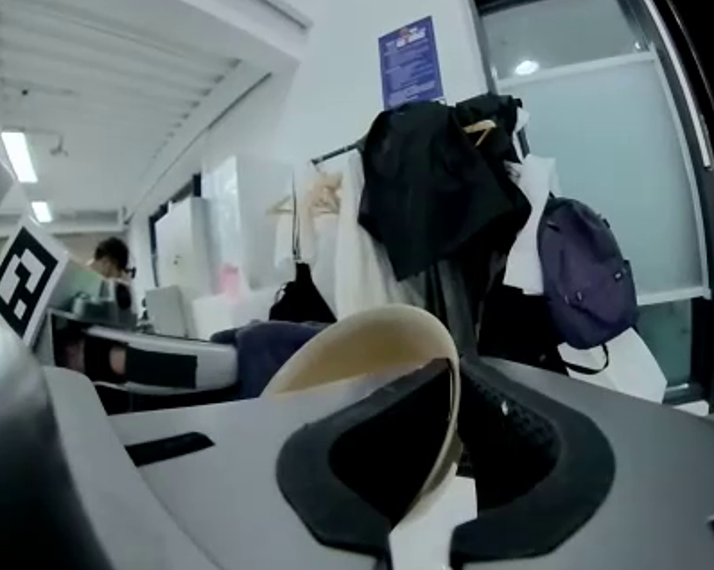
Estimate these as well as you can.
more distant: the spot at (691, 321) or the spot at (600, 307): The spot at (691, 321).
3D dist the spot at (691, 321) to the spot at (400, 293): 1.52 metres.
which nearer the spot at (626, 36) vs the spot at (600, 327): The spot at (600, 327).
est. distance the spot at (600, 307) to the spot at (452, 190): 0.45 metres.
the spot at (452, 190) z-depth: 0.57 metres.
